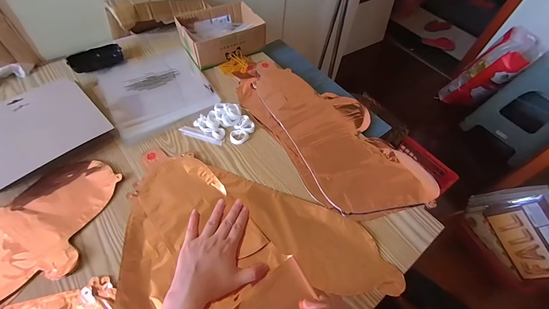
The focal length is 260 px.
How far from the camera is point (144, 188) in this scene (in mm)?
446

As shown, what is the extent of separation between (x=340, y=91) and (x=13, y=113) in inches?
26.21

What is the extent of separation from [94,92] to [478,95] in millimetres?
1994

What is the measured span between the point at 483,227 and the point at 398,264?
49.0 cm

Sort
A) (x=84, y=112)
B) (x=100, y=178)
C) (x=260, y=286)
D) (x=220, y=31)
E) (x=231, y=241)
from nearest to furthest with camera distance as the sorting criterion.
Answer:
(x=260, y=286) → (x=231, y=241) → (x=100, y=178) → (x=84, y=112) → (x=220, y=31)

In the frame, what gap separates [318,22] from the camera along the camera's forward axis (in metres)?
1.115

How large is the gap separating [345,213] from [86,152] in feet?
1.557

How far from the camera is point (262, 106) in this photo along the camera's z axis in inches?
22.06

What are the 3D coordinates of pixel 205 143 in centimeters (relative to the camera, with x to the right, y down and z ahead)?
(-13.3, -2.1, 50.5)

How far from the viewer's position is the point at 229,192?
449mm

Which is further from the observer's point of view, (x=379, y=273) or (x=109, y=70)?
(x=109, y=70)

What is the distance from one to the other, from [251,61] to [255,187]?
1.108 ft

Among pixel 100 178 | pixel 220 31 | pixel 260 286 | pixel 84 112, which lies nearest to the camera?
pixel 260 286

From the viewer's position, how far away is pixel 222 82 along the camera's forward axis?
0.607 meters

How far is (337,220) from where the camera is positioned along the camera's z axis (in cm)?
43.0

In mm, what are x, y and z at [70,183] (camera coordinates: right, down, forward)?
(-347, 49, 445)

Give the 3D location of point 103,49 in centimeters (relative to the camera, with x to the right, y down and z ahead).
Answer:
(-40.6, -24.9, 62.2)

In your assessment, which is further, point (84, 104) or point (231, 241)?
point (84, 104)

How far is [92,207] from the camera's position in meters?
0.421

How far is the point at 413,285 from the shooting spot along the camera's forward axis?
2.308 ft

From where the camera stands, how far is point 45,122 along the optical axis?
0.481 meters

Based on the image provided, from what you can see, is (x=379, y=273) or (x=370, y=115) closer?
(x=379, y=273)

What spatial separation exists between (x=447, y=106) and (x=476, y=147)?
318mm
